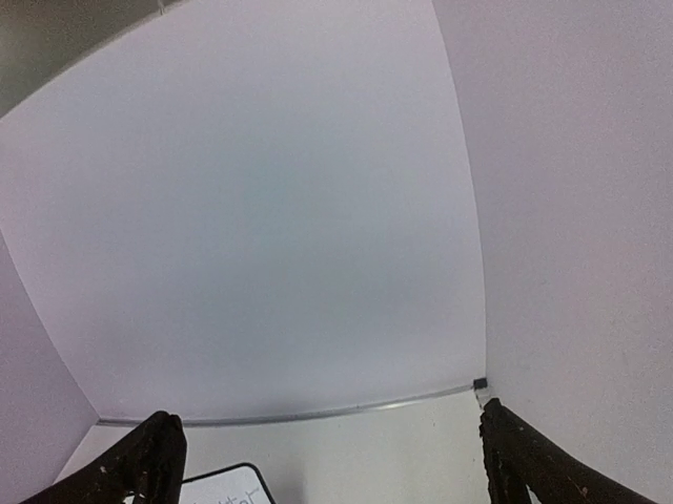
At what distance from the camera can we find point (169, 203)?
25.60 inches

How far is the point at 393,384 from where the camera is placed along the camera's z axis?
2.548 feet

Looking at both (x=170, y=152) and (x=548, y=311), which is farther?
(x=170, y=152)

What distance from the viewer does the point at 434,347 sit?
2.406ft

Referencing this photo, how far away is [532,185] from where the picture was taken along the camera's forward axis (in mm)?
366

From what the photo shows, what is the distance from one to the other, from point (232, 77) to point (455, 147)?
399mm

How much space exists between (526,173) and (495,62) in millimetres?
137

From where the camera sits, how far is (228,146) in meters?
0.60

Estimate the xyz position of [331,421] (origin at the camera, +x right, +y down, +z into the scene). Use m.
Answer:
(0.008, 0.383, 0.761)

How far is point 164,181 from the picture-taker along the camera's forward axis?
2.078ft

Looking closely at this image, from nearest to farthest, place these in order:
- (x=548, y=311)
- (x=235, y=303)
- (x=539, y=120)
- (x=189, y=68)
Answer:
(x=539, y=120)
(x=548, y=311)
(x=189, y=68)
(x=235, y=303)

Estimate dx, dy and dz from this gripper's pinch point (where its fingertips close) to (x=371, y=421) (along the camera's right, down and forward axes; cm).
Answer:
(9.4, 32.1, 64.1)

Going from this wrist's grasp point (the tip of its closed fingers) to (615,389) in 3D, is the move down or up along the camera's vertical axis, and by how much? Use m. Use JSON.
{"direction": "down", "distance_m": 0.075}

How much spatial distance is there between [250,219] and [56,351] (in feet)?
2.64

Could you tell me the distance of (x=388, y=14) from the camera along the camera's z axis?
496 mm

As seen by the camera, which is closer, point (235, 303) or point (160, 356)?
point (235, 303)

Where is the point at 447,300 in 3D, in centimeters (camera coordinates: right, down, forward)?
(23.7, 9.6, 69.0)

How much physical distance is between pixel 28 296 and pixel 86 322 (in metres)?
0.24

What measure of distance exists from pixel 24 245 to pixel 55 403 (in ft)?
1.56

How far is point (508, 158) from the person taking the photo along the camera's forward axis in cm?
41.6

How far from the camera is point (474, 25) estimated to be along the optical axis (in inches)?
14.57

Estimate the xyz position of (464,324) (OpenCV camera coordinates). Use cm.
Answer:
(28.3, 15.1, 70.9)

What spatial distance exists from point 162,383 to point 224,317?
1.025 feet

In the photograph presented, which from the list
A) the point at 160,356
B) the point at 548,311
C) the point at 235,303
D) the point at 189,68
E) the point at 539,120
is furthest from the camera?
the point at 160,356

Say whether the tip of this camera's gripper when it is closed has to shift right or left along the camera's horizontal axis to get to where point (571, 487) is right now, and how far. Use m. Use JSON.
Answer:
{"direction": "right", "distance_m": 0.046}

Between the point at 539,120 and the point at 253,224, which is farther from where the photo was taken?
the point at 253,224

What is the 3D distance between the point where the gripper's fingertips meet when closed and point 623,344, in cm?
28.8
